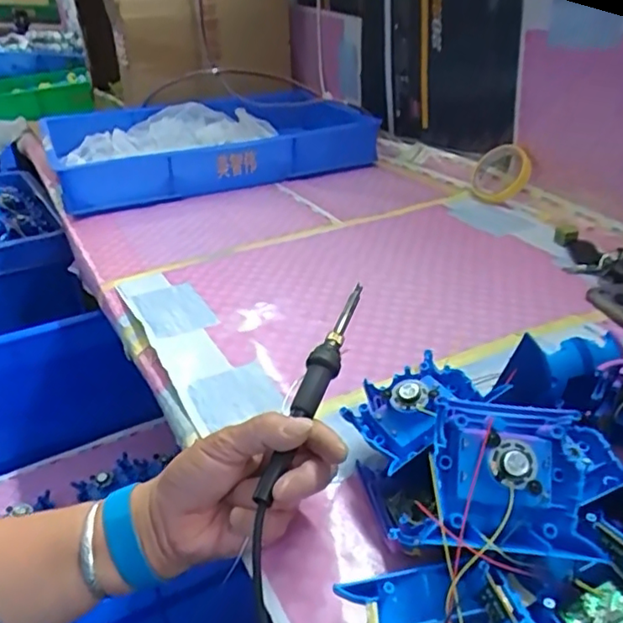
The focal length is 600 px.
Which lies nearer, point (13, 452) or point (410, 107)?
point (13, 452)

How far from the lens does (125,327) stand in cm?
63.1

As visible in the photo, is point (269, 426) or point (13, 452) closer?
point (269, 426)

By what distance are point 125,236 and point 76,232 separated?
76 millimetres

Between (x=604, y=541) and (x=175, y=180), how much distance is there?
2.546 ft

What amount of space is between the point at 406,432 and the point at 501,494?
82 millimetres

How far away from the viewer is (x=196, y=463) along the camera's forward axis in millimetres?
372

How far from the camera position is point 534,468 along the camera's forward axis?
1.053 ft

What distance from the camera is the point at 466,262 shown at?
760 millimetres

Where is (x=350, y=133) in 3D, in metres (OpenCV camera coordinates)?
(0.067, -0.307, 1.035)

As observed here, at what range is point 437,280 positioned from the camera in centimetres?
75.4

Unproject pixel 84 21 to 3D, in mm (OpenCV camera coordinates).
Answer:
(-532, -680, 1405)

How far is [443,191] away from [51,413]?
2.257 feet

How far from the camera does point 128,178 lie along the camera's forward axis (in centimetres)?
92.4

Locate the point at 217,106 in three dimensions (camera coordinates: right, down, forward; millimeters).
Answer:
(-188, -408, 1193)

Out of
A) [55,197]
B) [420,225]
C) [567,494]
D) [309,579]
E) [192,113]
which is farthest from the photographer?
[192,113]

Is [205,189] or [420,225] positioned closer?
[420,225]

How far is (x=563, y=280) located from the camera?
2.204 feet

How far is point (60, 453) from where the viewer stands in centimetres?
90.6

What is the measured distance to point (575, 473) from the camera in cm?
33.3

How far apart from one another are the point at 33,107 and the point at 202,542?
144.1 centimetres

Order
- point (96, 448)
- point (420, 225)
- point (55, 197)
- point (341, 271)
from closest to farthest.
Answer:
point (341, 271) < point (420, 225) < point (96, 448) < point (55, 197)

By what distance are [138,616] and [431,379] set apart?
33.0 centimetres
